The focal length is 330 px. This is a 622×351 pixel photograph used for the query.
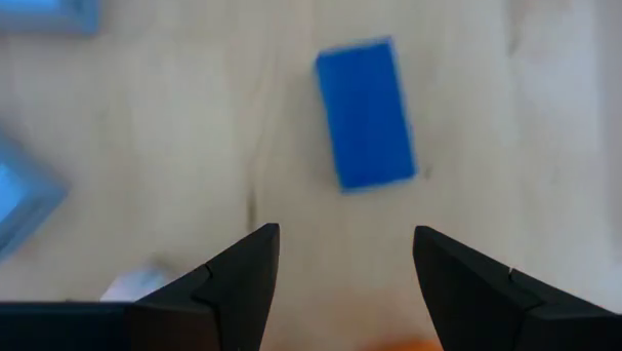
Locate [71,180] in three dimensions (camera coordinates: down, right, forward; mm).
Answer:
(2, -110, 153)

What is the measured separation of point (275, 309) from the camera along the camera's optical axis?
0.16 metres

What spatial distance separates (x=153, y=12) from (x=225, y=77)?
0.144 feet

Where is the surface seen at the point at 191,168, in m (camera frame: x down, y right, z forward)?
(-0.003, -0.056, 0.156)

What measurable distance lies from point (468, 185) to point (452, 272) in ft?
0.32

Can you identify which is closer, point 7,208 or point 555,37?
point 7,208

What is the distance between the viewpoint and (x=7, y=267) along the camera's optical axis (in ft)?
0.50

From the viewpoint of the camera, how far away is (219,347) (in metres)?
0.06

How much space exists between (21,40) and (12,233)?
3.37 inches

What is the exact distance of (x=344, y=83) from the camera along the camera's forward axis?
14.4 cm

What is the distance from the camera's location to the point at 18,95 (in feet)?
0.49

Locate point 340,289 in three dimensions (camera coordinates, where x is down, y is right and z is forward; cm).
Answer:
(5.6, 1.5, 16.2)

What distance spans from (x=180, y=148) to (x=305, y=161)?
0.193 feet

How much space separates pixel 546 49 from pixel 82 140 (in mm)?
230

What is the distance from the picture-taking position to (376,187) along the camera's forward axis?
0.16 meters

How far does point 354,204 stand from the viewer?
0.530ft

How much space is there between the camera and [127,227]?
0.15m

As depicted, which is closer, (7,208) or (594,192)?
(7,208)

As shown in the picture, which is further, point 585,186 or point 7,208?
point 585,186

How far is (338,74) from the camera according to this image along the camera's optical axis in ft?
0.47

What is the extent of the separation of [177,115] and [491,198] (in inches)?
6.25
